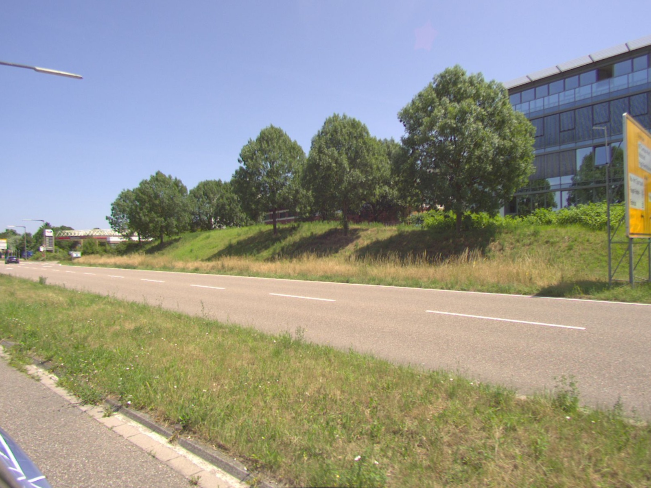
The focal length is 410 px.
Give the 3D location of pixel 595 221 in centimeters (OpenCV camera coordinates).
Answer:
(1448, -117, 2178)

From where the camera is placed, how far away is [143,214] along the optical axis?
56311 mm

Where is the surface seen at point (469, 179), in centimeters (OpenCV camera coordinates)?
(767, -334, 2157)

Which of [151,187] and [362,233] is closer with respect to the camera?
[362,233]

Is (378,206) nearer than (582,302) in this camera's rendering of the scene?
No

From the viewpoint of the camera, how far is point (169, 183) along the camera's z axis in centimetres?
5823

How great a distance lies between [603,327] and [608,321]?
834 mm

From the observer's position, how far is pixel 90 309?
32.1ft

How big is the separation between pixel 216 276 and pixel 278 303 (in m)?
13.4

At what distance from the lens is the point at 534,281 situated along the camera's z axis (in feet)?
40.2

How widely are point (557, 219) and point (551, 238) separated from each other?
3971 mm

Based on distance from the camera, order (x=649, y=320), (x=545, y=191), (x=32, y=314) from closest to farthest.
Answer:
(x=649, y=320), (x=32, y=314), (x=545, y=191)

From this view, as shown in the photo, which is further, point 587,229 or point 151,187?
point 151,187

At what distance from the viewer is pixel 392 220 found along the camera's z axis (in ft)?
137

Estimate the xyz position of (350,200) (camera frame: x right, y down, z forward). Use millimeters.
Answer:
(1761, -3069, 29362)

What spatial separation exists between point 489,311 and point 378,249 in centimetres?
1888

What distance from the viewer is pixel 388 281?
15666 mm

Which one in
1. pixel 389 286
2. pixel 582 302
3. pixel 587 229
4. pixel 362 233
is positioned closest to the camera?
pixel 582 302

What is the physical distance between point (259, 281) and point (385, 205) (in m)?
20.7

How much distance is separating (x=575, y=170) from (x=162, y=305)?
3496 centimetres

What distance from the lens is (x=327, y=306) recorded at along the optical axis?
10372 mm

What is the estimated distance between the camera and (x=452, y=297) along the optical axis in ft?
37.5

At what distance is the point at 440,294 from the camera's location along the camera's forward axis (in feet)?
39.7
